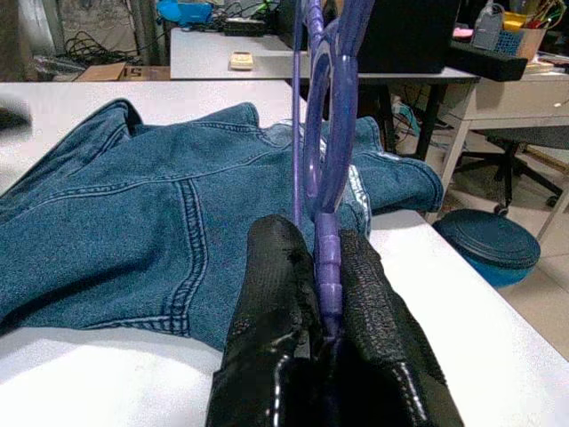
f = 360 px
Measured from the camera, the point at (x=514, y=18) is 83 centimeters away.
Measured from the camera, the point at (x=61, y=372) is 17 centimeters away.
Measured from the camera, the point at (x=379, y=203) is 28 centimeters away.
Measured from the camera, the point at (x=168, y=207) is 23 centimeters away.
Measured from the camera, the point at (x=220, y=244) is 22 centimeters away.
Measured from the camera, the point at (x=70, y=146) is 30 centimeters away.
